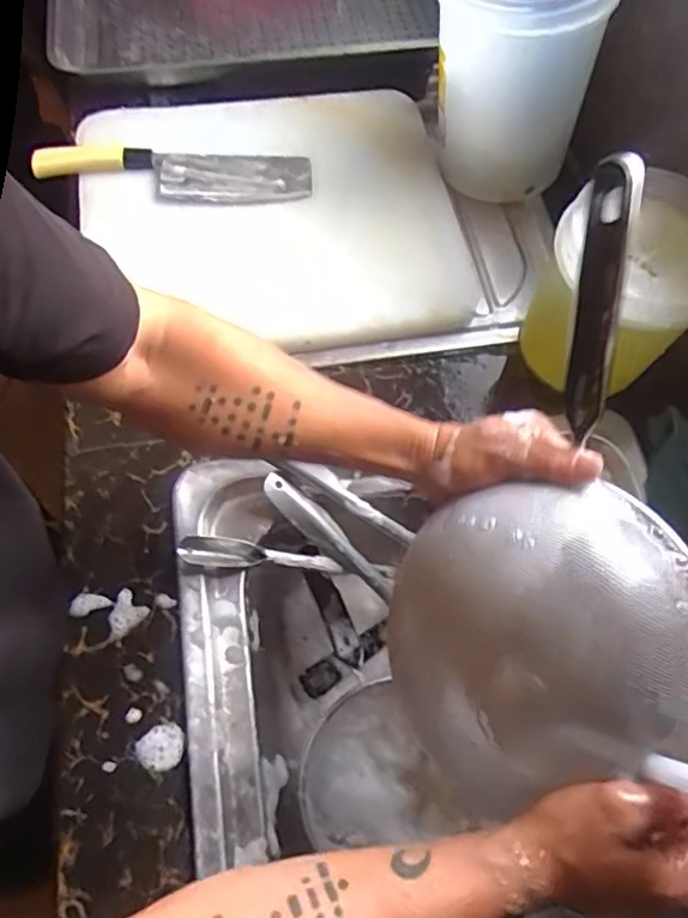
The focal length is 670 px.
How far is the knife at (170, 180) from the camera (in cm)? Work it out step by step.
Edge pixels: (31, 167), (311, 183)
Physical size parallel to the image plane ≈ 30.1 cm
Apparent size = √((311 - 31)² + (183 - 167)²) = 280 px
Depth = focal length × physical size / apparent size = 670 × 30.1 / 280 = 72.0 cm
